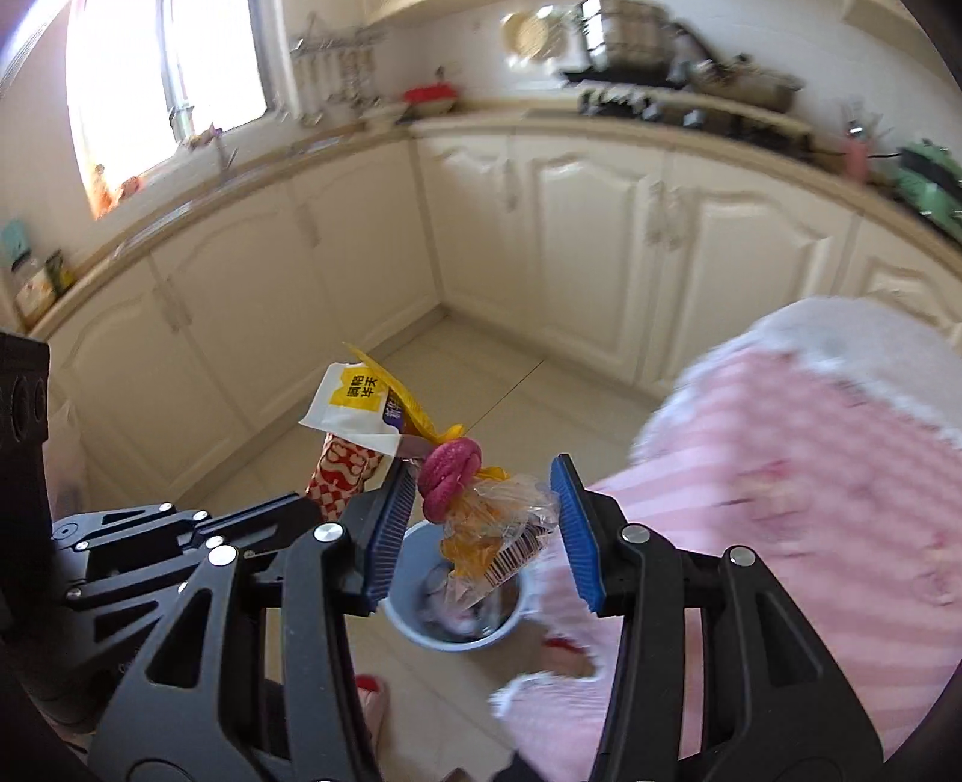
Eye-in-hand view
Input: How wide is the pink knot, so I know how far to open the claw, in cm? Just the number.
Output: 1.4
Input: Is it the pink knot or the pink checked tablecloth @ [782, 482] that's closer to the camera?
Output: pink knot
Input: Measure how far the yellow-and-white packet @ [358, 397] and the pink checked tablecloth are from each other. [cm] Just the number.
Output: 19.0
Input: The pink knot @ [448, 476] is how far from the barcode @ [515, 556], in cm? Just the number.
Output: 3.1
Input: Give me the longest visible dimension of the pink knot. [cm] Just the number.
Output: 2.4
